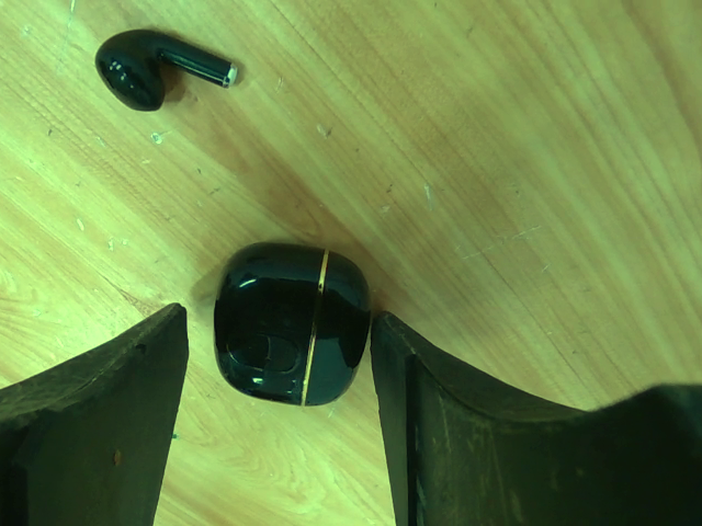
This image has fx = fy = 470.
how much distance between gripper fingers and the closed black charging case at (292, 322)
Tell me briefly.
approx 21 mm
